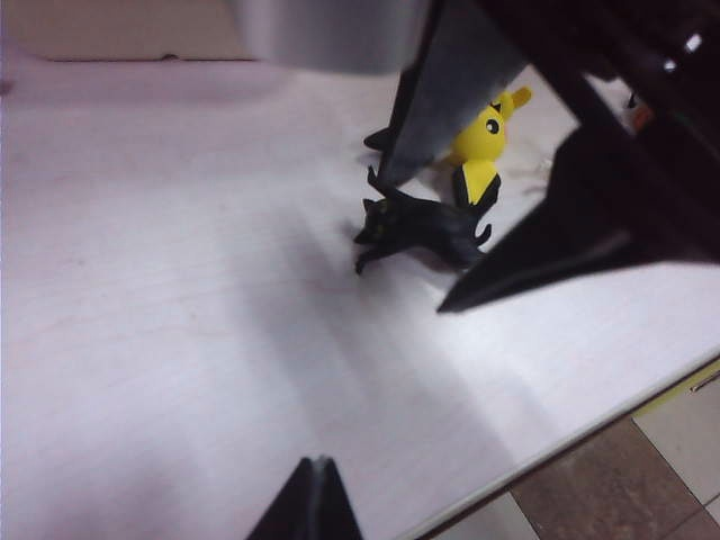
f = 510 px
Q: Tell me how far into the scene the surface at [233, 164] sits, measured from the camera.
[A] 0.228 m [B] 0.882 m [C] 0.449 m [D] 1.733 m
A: [A] 0.228 m
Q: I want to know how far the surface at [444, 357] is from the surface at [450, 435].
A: 0.028 m
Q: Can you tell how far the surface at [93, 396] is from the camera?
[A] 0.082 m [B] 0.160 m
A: [B] 0.160 m
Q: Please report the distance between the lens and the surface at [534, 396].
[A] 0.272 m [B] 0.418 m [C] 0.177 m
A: [C] 0.177 m
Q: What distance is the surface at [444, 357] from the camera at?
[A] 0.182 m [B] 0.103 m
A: [A] 0.182 m
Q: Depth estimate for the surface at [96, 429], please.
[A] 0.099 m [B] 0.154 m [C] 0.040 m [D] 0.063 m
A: [B] 0.154 m
